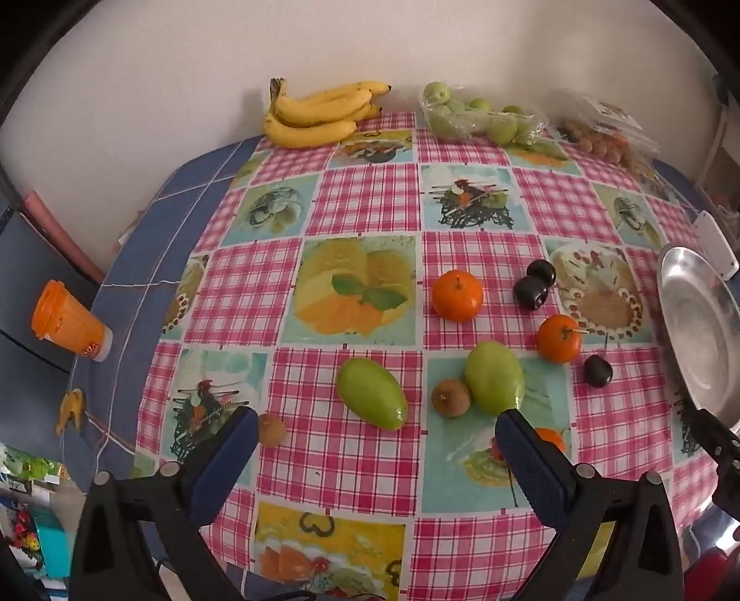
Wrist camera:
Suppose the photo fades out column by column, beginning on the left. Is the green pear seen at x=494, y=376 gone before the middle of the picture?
no
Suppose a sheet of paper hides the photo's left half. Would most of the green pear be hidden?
no
